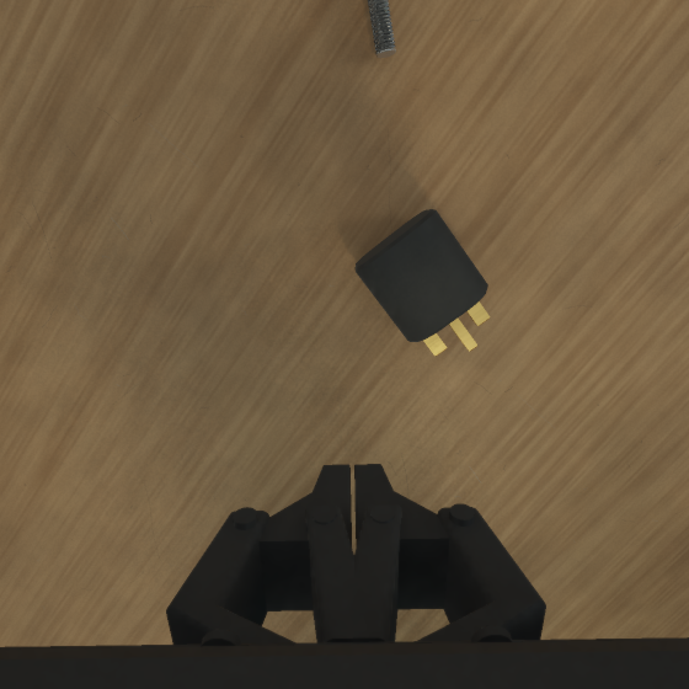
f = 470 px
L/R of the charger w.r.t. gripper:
Right.
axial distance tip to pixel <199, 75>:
12.3 cm.
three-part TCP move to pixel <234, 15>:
4.5 cm left; 12.7 cm up; 12.6 cm forward.
